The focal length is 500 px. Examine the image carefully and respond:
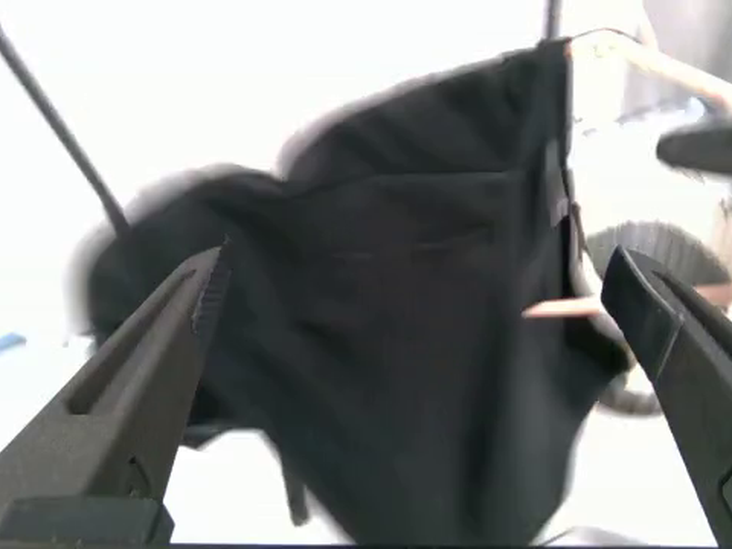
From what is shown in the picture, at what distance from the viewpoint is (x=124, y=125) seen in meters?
1.38

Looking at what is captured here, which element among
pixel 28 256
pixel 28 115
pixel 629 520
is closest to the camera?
pixel 629 520

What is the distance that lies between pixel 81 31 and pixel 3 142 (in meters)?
0.36

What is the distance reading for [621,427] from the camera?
45.44 inches

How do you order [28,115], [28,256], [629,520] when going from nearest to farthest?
[629,520], [28,115], [28,256]

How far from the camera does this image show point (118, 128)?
1.38m

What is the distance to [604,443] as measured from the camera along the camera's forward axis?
1.14m

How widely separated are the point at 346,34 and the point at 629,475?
1.36m

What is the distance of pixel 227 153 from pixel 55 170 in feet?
1.55

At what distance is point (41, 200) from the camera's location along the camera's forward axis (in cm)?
143.4

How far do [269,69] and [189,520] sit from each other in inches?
47.54

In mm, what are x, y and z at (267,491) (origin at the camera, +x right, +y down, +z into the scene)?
(-240, 533, 1218)

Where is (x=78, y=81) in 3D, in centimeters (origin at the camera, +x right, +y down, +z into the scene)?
(-72.6, -48.8, 126.4)

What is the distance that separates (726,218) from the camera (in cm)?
95.9

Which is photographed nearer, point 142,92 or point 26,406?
point 142,92

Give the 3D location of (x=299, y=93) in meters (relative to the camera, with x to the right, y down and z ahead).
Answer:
(-0.199, -0.546, 1.504)

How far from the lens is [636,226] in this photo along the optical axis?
1209 millimetres

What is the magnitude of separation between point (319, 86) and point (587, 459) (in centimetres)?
125.3

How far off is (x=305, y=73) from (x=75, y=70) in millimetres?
599

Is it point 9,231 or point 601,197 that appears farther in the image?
point 9,231

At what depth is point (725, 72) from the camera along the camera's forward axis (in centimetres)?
194.7

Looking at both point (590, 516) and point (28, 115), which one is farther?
point (28, 115)

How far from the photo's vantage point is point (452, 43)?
1538mm
